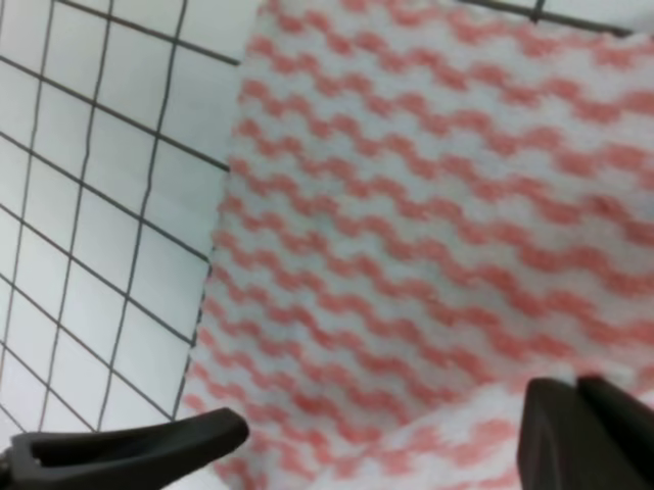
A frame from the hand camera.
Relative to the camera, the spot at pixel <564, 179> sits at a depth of 17.1cm.
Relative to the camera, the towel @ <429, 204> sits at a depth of 19.5cm.
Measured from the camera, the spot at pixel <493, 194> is 18.3cm away.
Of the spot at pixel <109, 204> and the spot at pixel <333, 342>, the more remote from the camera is the spot at pixel <109, 204>.
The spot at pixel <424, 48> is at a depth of 19.5cm.
